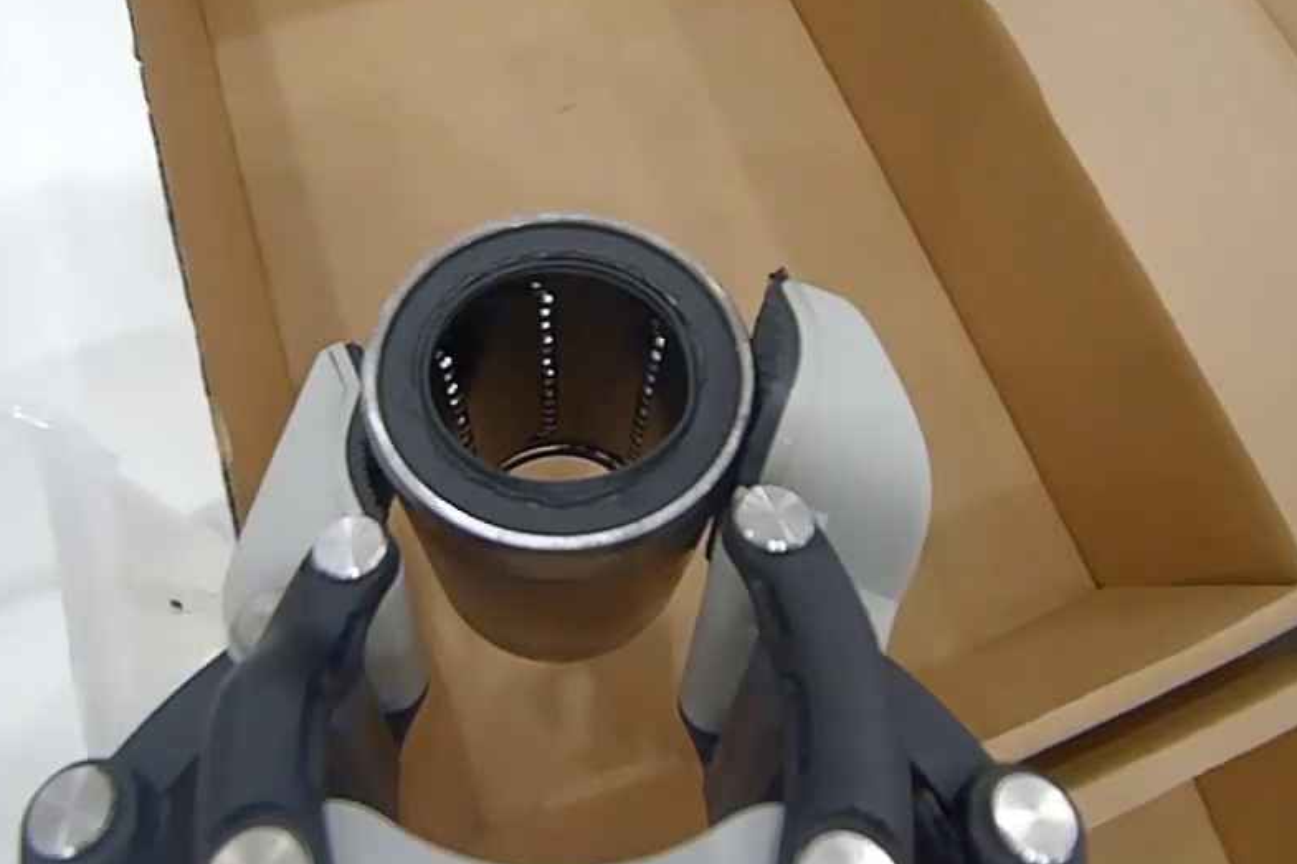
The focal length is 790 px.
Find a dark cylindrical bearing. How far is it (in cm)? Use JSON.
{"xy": [554, 380], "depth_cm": 13.5}
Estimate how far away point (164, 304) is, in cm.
24.3
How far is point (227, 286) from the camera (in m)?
0.198
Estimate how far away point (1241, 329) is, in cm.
18.0
